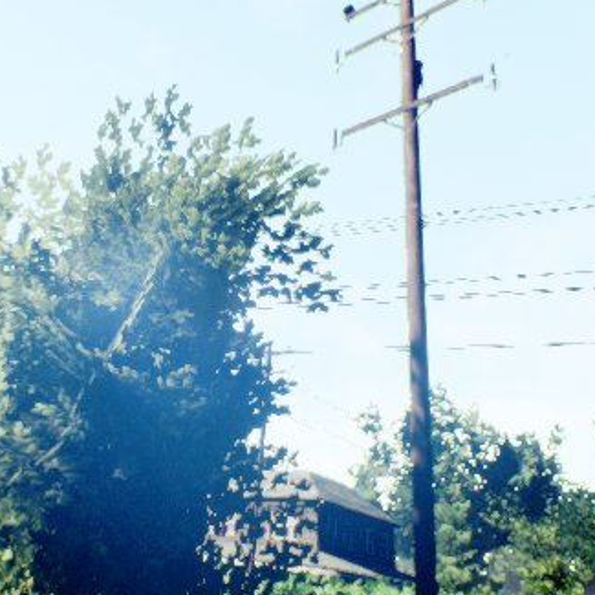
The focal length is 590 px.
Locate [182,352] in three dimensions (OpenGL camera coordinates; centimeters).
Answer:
(-97, -45, -466)

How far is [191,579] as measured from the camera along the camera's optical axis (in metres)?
4.90

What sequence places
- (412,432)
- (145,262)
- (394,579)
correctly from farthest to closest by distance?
1. (394,579)
2. (412,432)
3. (145,262)

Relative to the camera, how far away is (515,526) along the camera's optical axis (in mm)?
84411

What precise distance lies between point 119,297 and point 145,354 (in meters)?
0.68

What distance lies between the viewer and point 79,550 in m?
4.67

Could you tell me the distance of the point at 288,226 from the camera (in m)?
5.82

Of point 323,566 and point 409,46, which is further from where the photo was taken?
point 323,566

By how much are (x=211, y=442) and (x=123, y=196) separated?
7.75 feet

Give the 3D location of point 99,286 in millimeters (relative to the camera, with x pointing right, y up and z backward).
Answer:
(-2096, 114, -5853)

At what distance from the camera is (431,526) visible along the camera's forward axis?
639 centimetres

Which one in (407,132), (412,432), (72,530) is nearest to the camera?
(72,530)

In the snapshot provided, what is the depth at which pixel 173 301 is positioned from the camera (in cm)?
461

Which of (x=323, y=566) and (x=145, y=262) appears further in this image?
(x=323, y=566)

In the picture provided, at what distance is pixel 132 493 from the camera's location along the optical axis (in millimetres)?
3995

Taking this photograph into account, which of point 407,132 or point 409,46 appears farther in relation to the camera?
point 409,46

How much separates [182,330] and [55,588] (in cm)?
228

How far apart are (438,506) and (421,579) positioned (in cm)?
7860

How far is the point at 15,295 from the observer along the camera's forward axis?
4.46 meters

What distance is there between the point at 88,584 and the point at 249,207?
3.58m

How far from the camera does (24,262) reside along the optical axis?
14.2 feet

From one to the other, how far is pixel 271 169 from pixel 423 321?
295cm

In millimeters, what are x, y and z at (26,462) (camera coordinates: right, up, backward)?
(-1734, -1051, -3469)
